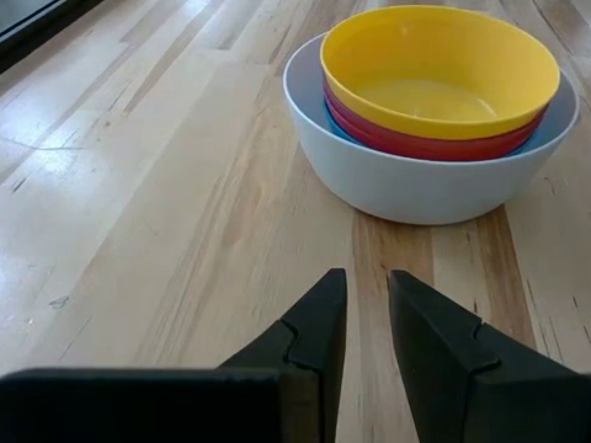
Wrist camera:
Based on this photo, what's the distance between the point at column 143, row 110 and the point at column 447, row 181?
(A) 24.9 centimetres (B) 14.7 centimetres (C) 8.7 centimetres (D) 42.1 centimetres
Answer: A
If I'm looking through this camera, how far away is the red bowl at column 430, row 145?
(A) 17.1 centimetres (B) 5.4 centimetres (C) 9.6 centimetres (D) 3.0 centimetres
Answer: A
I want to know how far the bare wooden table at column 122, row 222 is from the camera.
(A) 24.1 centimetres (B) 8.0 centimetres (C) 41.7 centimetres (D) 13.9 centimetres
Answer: A
